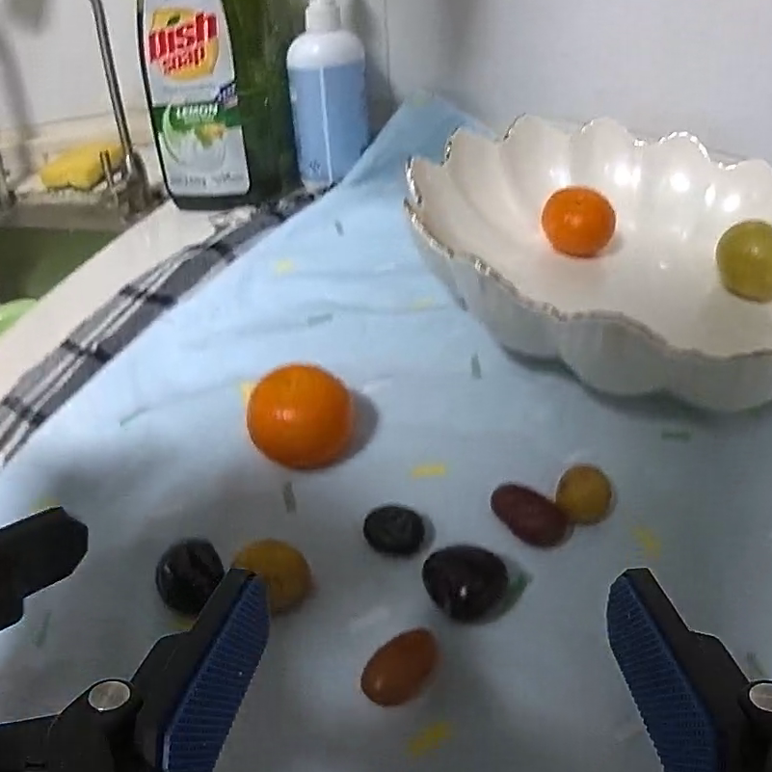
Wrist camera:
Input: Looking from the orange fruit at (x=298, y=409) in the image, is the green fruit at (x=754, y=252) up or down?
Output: up
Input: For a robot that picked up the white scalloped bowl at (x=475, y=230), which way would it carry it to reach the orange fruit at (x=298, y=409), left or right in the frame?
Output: left
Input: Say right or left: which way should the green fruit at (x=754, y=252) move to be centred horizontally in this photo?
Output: left
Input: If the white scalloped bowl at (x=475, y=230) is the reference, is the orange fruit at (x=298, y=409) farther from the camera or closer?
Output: closer
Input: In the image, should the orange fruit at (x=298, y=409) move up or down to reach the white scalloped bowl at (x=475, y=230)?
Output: up
